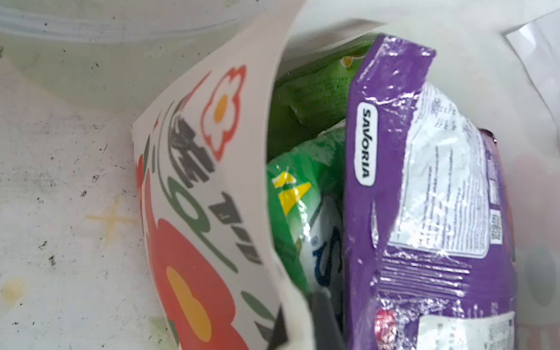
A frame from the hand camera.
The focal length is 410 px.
The distance between the camera and pixel (317, 349) comes out to 8.4 cm.
The distance between the lens and pixel (424, 193) is 14.8 cm.
Seen from the camera, pixel (65, 102) lies at a depth of 30.1 cm.
